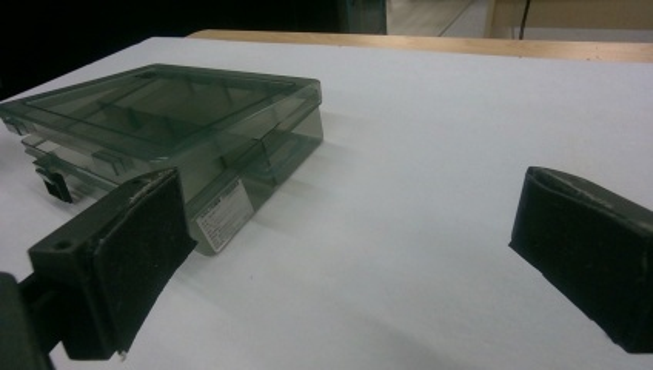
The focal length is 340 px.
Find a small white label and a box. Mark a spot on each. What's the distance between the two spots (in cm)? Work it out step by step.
Small white label: at (227, 211), depth ≈ 18.9 cm
Box: at (225, 125), depth ≈ 18.8 cm
Gap across the image ≈ 4.9 cm
Depth gap = 18.9 - 18.8 = 0.1 cm
Straight-line distance = sqrt(gap across the image^2 + depth gap^2) = sqrt(4.9^2 + 0.1^2) = 4.9 cm
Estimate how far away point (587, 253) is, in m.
0.070
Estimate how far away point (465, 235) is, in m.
0.175
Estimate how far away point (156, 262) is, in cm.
7.4
